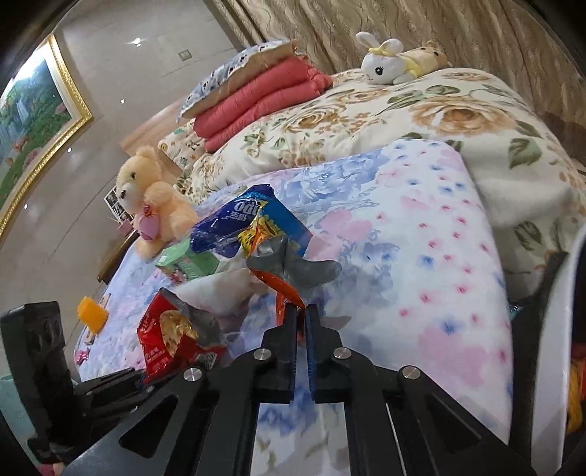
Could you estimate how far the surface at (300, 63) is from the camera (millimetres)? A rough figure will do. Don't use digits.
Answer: six hundred ten millimetres
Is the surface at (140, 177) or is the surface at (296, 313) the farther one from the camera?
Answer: the surface at (140, 177)
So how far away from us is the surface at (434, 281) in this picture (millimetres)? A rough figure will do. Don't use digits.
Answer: one hundred thirty-one millimetres
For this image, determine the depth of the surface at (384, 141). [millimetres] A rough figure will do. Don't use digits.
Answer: three hundred thirteen millimetres
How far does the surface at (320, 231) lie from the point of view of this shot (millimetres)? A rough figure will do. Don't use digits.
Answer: two hundred twenty-three millimetres
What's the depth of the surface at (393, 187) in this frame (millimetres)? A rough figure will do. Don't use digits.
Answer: two hundred sixteen millimetres
